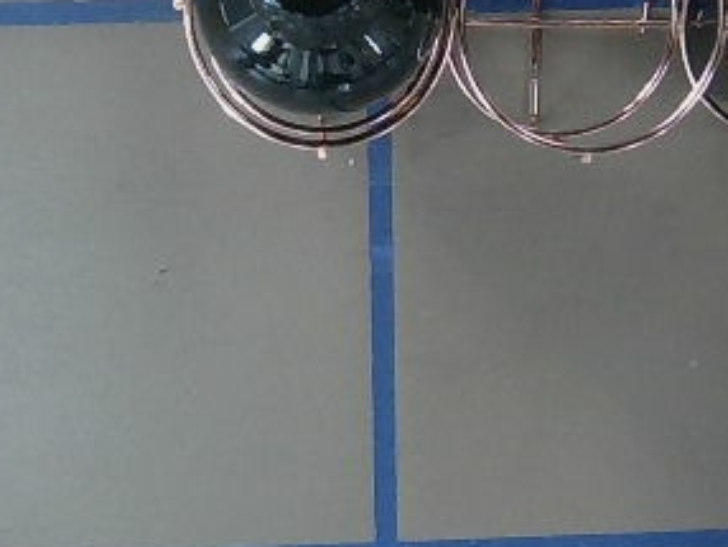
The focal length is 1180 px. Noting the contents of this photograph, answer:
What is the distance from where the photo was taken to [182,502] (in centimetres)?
52.1

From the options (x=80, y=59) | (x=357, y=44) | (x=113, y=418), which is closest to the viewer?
(x=357, y=44)

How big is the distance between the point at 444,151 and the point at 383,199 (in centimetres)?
3.3

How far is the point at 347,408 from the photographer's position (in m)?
0.513

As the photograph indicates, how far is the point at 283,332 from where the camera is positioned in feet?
1.659

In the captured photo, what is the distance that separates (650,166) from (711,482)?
0.144 metres

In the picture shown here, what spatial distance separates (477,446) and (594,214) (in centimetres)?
11.3

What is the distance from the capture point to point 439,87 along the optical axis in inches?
18.97

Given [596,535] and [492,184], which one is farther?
[596,535]

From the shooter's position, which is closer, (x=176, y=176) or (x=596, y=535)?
(x=176, y=176)

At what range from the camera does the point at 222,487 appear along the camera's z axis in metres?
0.520

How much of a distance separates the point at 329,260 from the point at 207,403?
82 mm

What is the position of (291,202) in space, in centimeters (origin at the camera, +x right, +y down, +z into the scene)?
(-3.0, -3.0, 49.4)

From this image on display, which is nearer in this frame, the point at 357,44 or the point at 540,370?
the point at 357,44

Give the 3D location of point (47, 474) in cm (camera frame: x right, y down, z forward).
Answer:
(-13.7, 8.7, 51.9)

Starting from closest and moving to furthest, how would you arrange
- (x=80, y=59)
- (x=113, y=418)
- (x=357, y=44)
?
(x=357, y=44) < (x=80, y=59) < (x=113, y=418)

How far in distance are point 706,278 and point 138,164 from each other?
0.245 meters

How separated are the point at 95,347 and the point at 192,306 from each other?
0.045 metres

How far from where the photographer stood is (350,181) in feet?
1.615

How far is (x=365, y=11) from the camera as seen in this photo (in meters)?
0.303

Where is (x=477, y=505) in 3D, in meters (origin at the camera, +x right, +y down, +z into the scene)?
(0.050, 0.101, 0.522)

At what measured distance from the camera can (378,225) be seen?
19.53 inches

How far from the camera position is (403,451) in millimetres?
517
